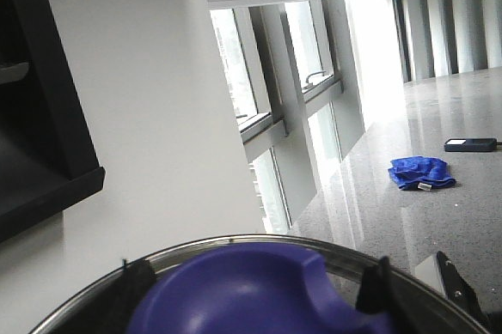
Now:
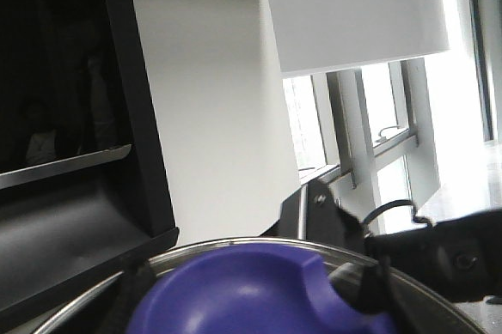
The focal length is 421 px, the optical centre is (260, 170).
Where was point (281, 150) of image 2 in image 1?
[214, 85]
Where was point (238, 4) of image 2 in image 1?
out of view
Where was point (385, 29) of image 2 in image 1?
out of view
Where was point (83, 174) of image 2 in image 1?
out of view
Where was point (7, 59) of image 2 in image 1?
out of view
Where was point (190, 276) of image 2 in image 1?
on the gripper
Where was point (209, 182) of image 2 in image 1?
[135, 120]
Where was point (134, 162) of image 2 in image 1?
[35, 86]
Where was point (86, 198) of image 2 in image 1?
out of view
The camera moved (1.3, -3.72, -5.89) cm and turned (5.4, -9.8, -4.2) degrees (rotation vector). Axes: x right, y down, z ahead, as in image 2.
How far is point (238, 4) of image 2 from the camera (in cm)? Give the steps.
In image 1: out of view, so can't triangulate
Depth ≈ 66.2 cm
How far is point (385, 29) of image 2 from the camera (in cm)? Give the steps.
In image 1: out of view, so can't triangulate
Depth ≈ 144.5 cm
